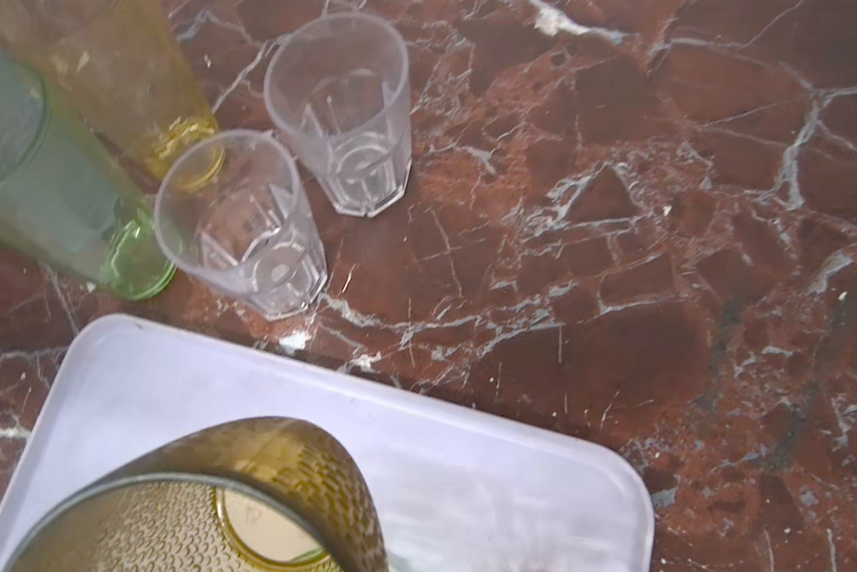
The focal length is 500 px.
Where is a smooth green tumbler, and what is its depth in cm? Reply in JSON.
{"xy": [17, 171], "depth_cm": 23.8}
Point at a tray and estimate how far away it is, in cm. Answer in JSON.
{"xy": [506, 504], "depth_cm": 28.2}
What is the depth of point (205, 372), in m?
0.342
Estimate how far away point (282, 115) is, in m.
0.293
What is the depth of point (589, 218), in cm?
32.6
